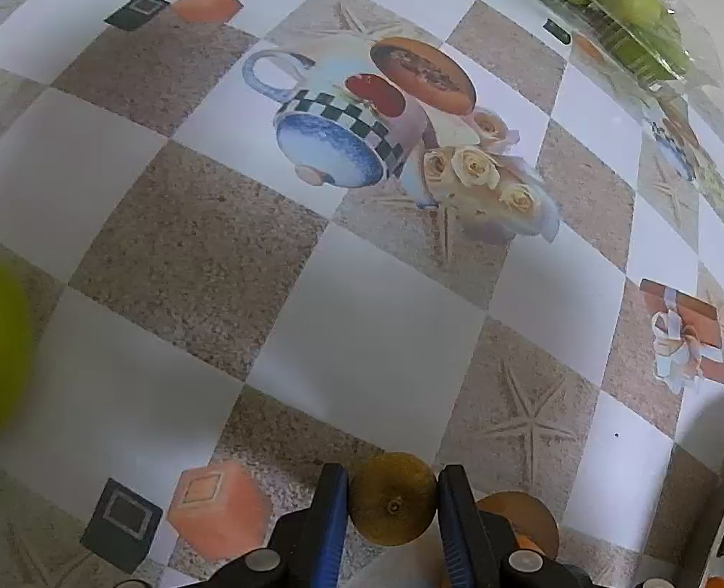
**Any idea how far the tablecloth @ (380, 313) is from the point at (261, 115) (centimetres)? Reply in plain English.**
8.7 cm

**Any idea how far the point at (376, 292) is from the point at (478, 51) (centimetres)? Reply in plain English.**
15.0 cm

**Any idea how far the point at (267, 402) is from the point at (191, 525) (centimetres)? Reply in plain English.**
4.5 cm

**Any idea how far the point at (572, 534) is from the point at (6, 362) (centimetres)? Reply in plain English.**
20.9 cm

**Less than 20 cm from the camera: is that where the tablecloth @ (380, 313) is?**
Yep

